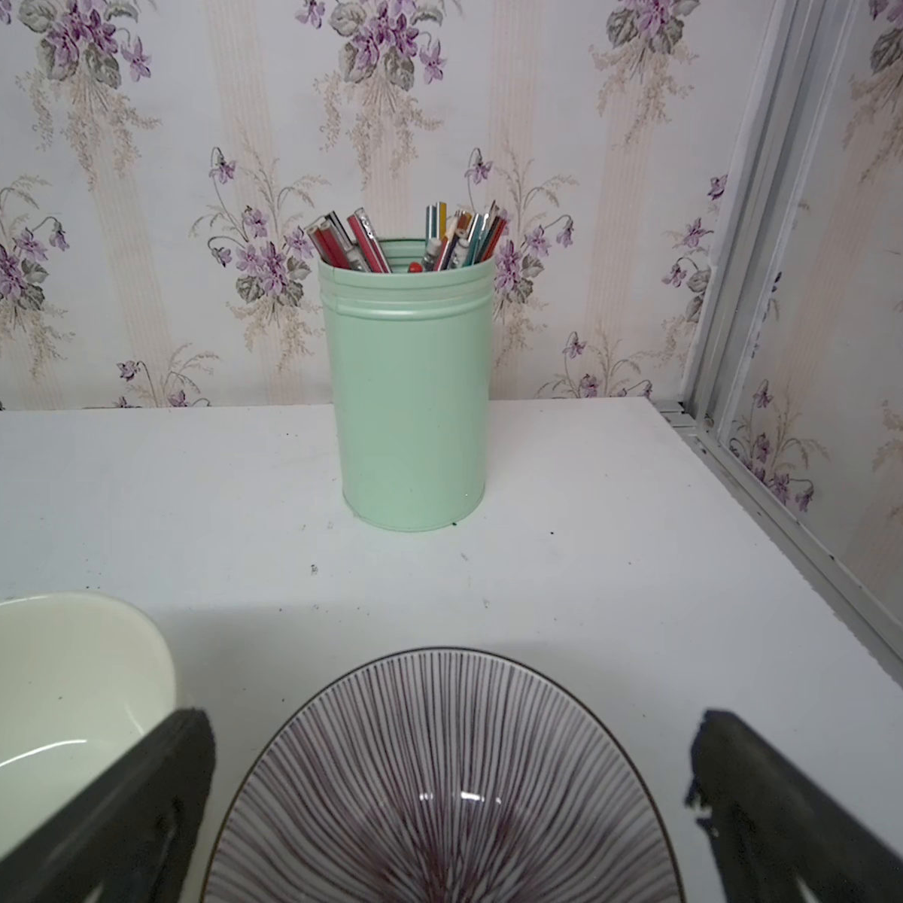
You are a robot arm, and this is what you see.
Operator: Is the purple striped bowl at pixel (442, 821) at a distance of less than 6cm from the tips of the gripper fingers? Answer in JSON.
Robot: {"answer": false}
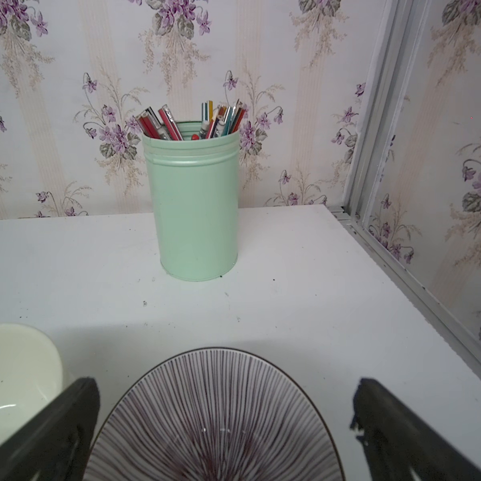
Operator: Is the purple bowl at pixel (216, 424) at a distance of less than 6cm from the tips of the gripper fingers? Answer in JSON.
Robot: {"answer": false}
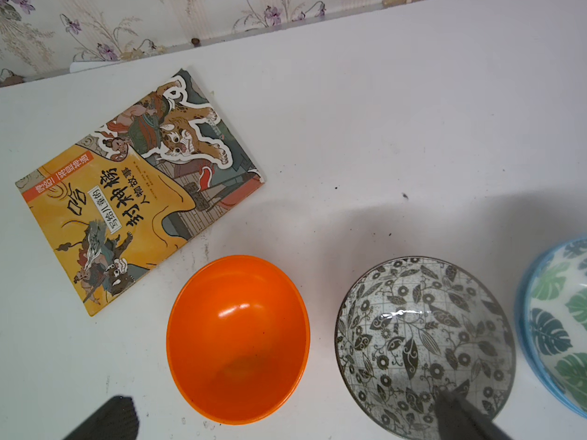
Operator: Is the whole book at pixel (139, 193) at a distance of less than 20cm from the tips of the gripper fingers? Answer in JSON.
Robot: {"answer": false}
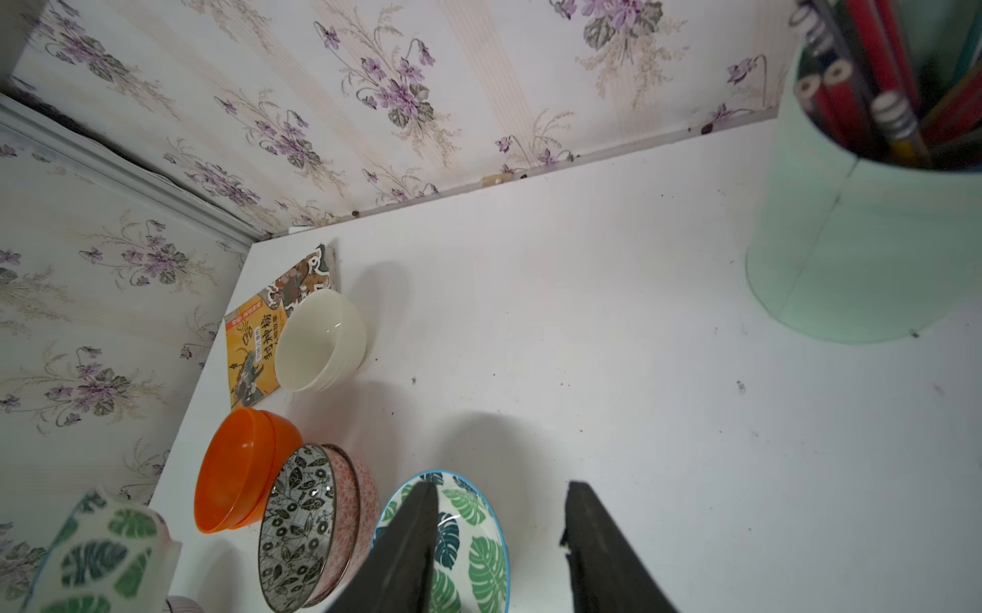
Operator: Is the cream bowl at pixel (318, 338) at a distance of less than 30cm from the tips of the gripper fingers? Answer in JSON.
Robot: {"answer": false}
